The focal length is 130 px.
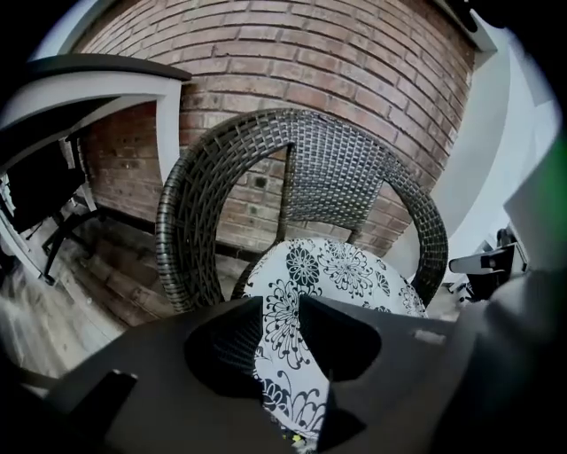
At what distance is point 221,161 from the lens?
0.150 meters

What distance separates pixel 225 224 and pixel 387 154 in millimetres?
635

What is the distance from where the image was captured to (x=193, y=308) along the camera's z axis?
110mm

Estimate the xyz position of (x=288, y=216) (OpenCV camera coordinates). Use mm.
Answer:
(11, -27, 314)

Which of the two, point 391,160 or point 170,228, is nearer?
point 170,228

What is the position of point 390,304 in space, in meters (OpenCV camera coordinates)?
(0.238, 0.171, 0.228)

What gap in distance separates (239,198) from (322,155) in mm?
332

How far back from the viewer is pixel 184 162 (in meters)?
0.103

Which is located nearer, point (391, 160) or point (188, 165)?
point (188, 165)

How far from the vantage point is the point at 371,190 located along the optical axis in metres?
0.320

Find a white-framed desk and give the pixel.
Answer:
(97, 88)

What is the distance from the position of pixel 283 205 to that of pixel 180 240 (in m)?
0.228

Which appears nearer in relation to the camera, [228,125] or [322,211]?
[228,125]

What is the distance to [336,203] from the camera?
33.8cm

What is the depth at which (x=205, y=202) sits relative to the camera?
135 mm

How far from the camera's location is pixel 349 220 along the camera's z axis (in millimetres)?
359

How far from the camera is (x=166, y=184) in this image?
9.3 centimetres

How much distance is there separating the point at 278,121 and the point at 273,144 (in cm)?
5.0

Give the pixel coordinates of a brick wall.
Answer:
(292, 62)
